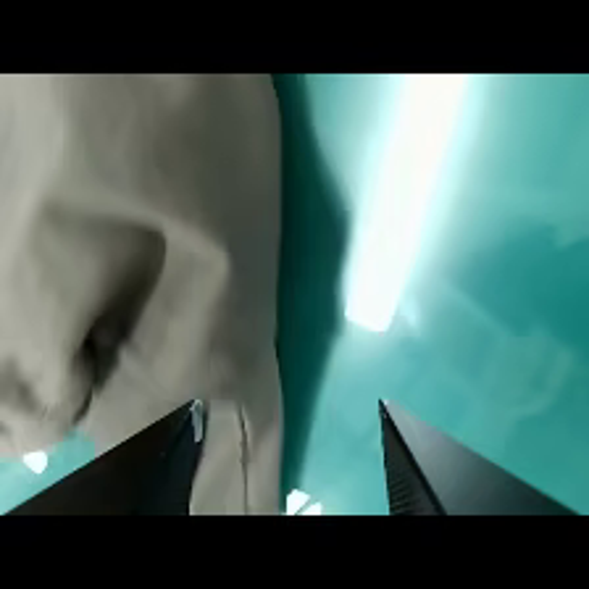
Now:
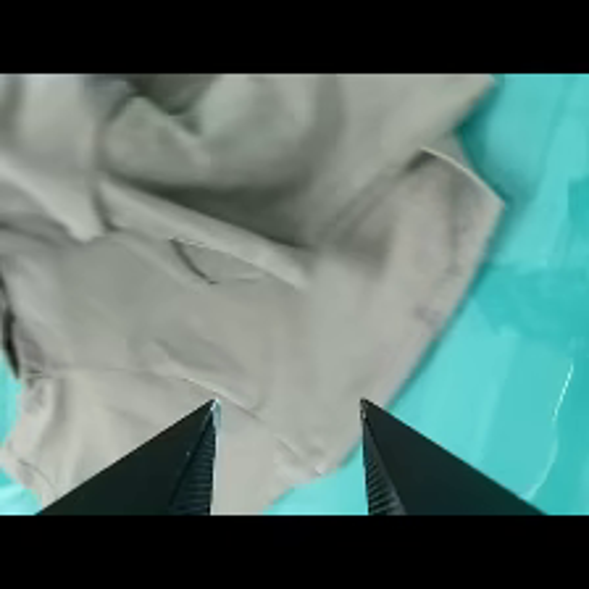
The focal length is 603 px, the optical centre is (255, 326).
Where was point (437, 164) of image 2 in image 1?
out of view
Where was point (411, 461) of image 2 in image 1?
on the gripper
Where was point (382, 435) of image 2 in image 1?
on the gripper
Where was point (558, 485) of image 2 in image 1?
out of view
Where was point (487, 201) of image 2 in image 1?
out of view
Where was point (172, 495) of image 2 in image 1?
on the gripper
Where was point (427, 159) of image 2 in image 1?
out of view
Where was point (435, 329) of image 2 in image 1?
out of view
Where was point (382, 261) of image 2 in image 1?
out of view
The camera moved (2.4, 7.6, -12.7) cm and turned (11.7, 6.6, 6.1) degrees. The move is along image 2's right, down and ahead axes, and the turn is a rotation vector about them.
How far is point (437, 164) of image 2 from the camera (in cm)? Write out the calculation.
Match in image 1: out of view, so can't triangulate
Estimated depth ≈ 29.7 cm
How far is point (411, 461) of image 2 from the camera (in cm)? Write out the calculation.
Match in image 1: it moves with the camera, so can't triangulate
Estimated depth ≈ 12.4 cm
